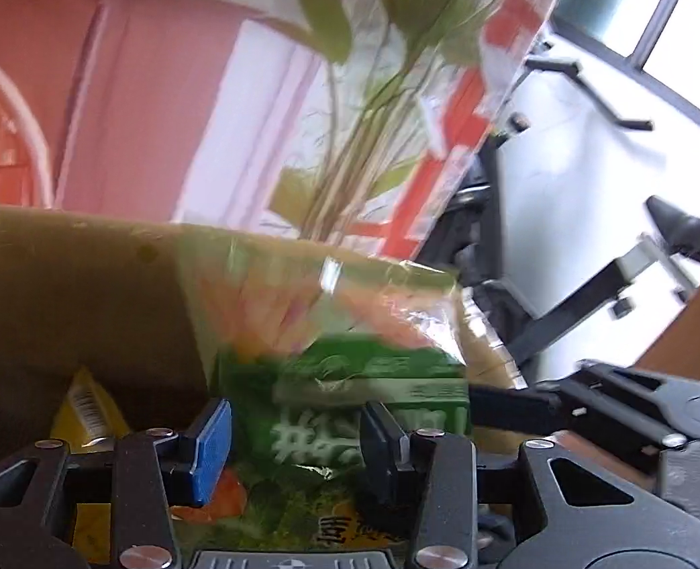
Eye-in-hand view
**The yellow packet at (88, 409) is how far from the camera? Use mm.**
approx. 242 mm

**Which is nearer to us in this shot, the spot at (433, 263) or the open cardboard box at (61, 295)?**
the open cardboard box at (61, 295)

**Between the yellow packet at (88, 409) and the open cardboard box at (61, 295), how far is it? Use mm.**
approx. 68 mm

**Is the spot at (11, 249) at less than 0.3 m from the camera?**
yes

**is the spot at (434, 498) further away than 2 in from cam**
yes

